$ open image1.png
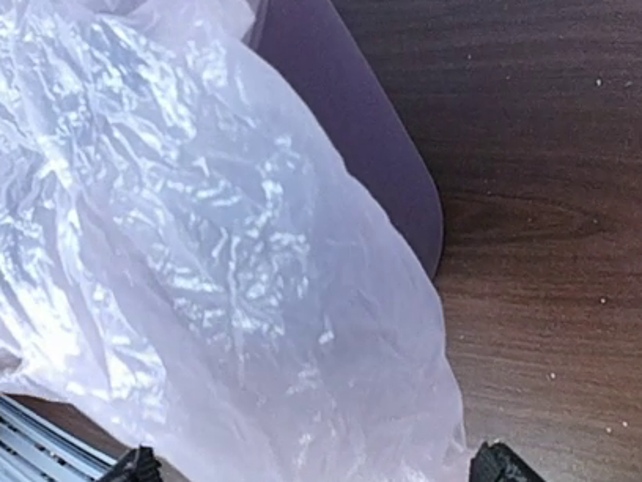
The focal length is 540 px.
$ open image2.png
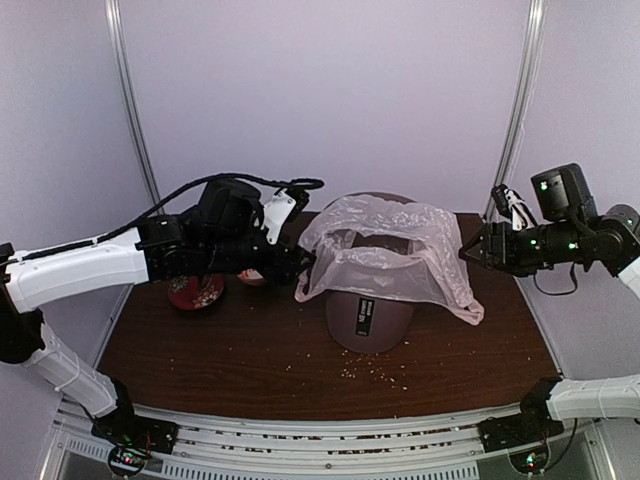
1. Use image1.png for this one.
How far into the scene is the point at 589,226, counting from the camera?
0.339 metres
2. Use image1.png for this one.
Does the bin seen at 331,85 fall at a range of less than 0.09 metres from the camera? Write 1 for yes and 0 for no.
0
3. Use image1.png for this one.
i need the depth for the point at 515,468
0.081 metres
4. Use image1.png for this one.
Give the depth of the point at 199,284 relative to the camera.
0.115 metres
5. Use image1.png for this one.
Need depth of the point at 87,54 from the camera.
0.122 metres
